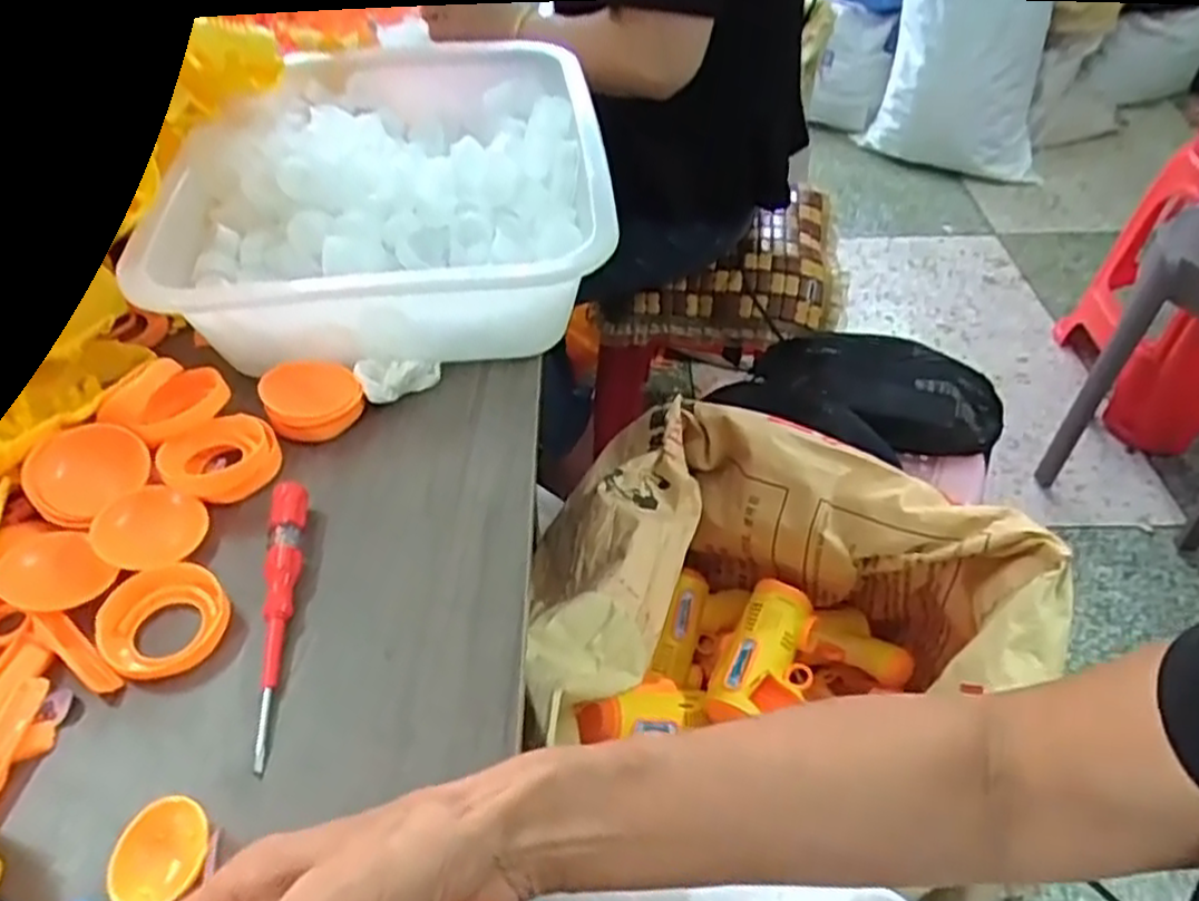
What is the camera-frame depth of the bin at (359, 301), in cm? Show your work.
Edge pixels: (116, 265), (617, 229)
Real size across the view ~ 38.9 cm
Apparent size = sqrt((617 - 116)**2 + (265 - 229)**2) = 502 px
Focal length ~ 820 px
Distance from the camera = focal length * real size / apparent size = 820 * 38.9 / 502 = 63.5 cm
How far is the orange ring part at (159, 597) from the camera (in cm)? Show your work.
Edge pixels: (95, 619), (230, 619)
Real size across the view ~ 6.7 cm
Apparent size = 230 - 95 = 135 px
Distance from the camera = focal length * real size / apparent size = 820 * 6.7 / 135 = 40.7 cm
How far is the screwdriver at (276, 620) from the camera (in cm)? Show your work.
Edge pixels: (291, 481), (259, 777)
Real size across the view ~ 14.8 cm
Apparent size = sqrt((291 - 259)**2 + (777 - 481)**2) = 298 px
Distance from the camera = focal length * real size / apparent size = 820 * 14.8 / 298 = 40.7 cm
